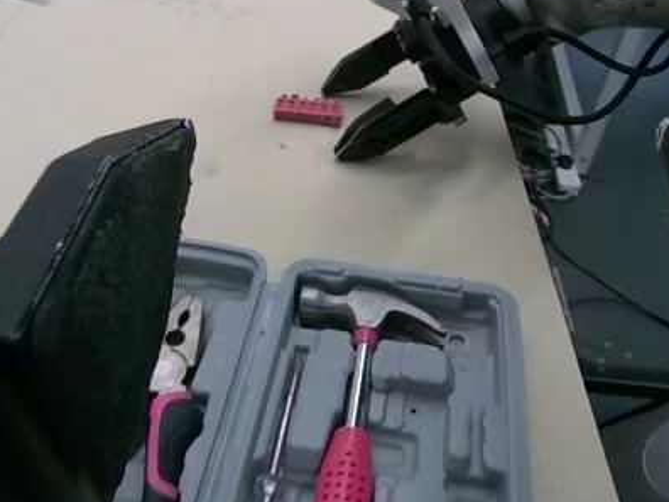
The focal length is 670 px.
**Question:** Estimate the camera's range to pixel (365, 377). Round it.
**Answer:** Approximately 0.31m.

**Question:** Tell me which of pixel (401, 286) and pixel (325, 163) sits nearer to the lens.
**Answer:** Going with pixel (401, 286).

**Question:** need distance pixel (365, 377) to pixel (325, 163)
Round it.
**Answer:** About 0.18m, straight-line.

**Question:** Of pixel (288, 156) and pixel (220, 256), which is a longer way from the camera?
**Answer:** Pixel (288, 156).

**Question:** At what distance from the camera does pixel (237, 492) appear? Round it.
**Answer:** That's 0.27m.

**Question:** Checking: how far is pixel (561, 382) from my camera right now? Round it.
**Answer:** Around 0.32m.

**Question:** Please compute the straight-line distance between pixel (220, 256) and pixel (237, 492). Round it.
**Answer:** Roughly 0.12m in a straight line.

**Question:** If you measured straight from pixel (288, 156) to pixel (561, 382) with a ruler, what would you get? Round it.
**Answer:** About 0.23m, straight-line.

